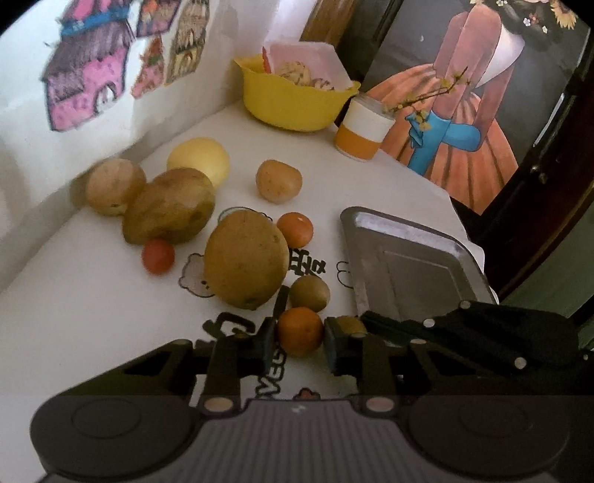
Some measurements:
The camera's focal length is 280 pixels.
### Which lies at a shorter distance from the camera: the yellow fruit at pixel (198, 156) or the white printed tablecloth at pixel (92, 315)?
The white printed tablecloth.

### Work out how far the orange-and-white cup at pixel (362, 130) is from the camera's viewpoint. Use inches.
16.0in.

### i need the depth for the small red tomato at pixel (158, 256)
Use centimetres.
16.5cm.

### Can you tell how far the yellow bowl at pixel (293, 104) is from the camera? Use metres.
0.361m.

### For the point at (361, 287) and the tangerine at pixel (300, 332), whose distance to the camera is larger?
The point at (361, 287).

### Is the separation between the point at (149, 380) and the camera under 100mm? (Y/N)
Y.

